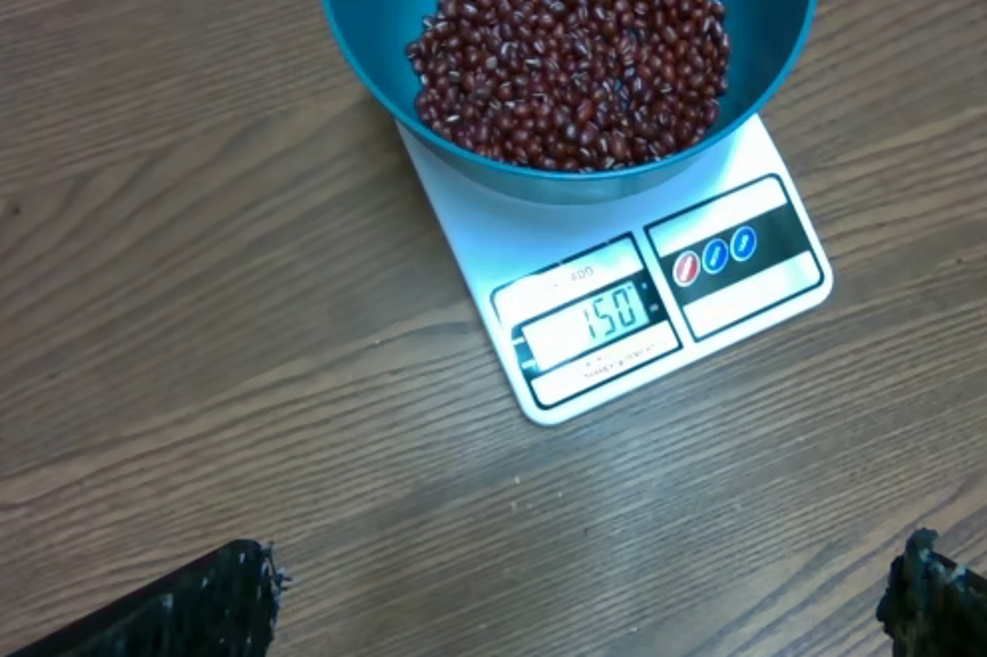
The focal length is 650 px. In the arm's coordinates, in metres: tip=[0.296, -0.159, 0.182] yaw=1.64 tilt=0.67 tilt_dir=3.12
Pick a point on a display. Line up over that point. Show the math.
Display: pixel (599, 319)
Where the gripper would land: (559, 517)
Error right in the image ≈ 0.016 m
Error up in the image ≈ 0.083 m
Image right, in the arm's axes = (cos(yaw), sin(yaw)) = (cos(1.64), sin(1.64)) = (-0.069, 0.998)
Image up, in the arm's axes = (-sin(yaw), cos(yaw)) = (-0.998, -0.069)
Move = error right · image right + error up · image up = 0.016 · (-0.069, 0.998) + 0.083 · (-0.998, -0.069) = (-0.084, 0.010) m
Goal = tip + move = (0.296, -0.159) + (-0.084, 0.010) = (0.212, -0.149) m
Distance to move = √((-0.084)² + 0.010²) = 0.085 m
Lined up before the move (within 0.02 m)? 0.085 ≥ 0.02, so no
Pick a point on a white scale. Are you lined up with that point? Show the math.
White scale: pixel (621, 285)
Where the gripper would land: (559, 517)
Error right in the image ≈ 0.025 m
Error up in the image ≈ 0.099 m
Image right, in the arm's axes = (cos(yaw), sin(yaw)) = (cos(1.64), sin(1.64)) = (-0.069, 0.998)
Image up, in the arm's axes = (-sin(yaw), cos(yaw)) = (-0.998, -0.069)
Move = error right · image right + error up · image up = 0.025 · (-0.069, 0.998) + 0.099 · (-0.998, -0.069) = (-0.101, 0.018) m
Goal = tip + move = (0.296, -0.159) + (-0.101, 0.018) = (0.195, -0.141) m
Distance to move = √((-0.101)² + 0.018²) = 0.103 m
Lined up (within 0.02 m)? 0.103 ≥ 0.02, so no
